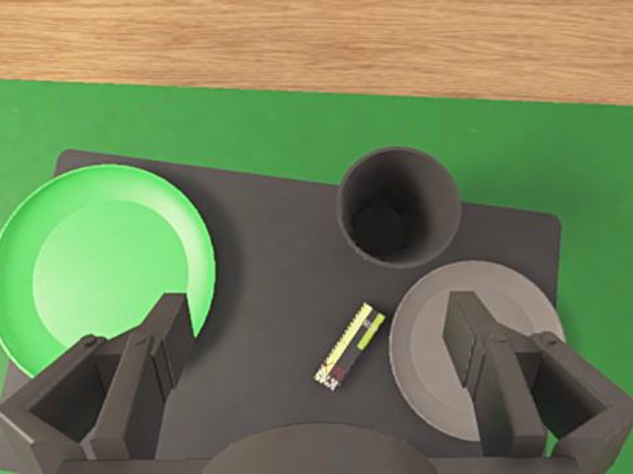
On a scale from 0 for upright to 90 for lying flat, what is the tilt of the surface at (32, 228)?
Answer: 65°
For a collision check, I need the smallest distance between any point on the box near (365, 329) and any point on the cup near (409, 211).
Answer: 1.3 inches
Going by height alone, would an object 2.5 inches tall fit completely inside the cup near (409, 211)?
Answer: Yes
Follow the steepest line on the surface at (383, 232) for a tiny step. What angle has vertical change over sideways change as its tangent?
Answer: 0°
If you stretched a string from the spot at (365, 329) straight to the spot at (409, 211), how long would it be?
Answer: 3.7 inches
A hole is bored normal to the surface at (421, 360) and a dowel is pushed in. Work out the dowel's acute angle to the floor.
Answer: 90°
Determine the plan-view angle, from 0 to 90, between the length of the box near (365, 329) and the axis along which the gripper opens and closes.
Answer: 55°
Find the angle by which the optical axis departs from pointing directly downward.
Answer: 8°
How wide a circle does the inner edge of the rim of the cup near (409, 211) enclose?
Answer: 2.6 inches
